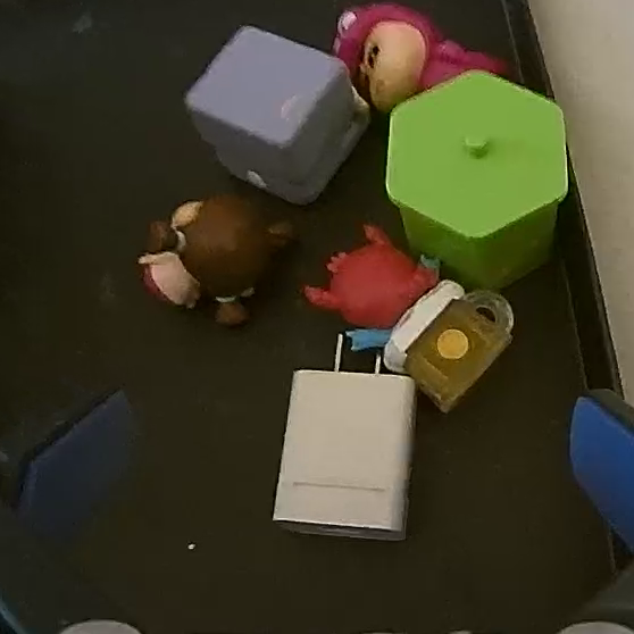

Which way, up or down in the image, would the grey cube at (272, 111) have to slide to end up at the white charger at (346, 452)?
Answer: Down.
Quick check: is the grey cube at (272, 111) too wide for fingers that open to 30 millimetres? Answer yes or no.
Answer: Yes.
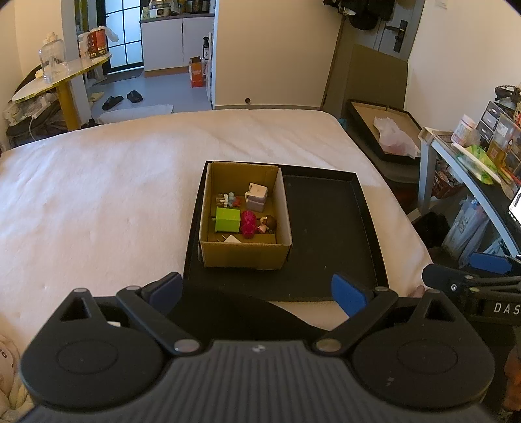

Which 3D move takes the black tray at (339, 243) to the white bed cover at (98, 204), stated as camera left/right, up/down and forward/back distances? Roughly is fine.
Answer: Left 557 millimetres, up 85 millimetres, forward 3 millimetres.
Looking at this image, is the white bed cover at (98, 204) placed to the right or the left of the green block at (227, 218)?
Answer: Left.
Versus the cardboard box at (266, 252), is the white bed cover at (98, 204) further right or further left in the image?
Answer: Left.
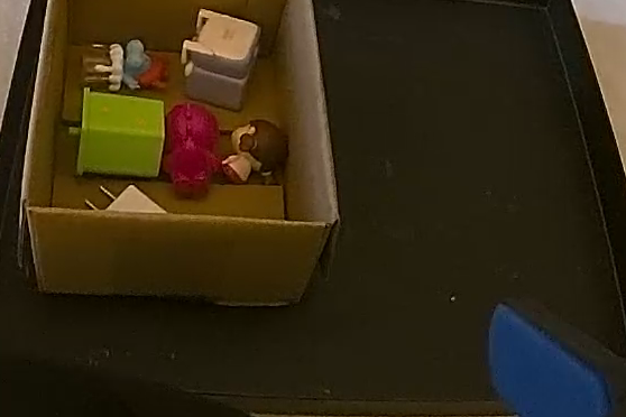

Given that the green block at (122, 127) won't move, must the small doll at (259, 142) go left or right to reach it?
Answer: Left.
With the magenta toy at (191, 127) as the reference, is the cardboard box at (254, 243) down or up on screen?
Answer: Down.
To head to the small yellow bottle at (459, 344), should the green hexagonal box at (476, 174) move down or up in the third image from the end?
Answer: Down.
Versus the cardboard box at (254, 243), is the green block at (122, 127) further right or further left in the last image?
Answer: Left.
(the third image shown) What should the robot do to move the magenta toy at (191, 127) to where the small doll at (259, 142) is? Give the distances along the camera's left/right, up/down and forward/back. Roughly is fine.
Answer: Right 39 millimetres, down 9 millimetres, forward 3 millimetres.
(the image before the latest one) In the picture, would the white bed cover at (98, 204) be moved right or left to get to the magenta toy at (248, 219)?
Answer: Right.
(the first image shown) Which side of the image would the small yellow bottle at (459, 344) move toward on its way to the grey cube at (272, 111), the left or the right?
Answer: Left.
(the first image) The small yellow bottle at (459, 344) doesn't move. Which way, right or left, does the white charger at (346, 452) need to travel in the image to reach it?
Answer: Right.
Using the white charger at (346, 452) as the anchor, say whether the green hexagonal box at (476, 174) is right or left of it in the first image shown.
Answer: Right.
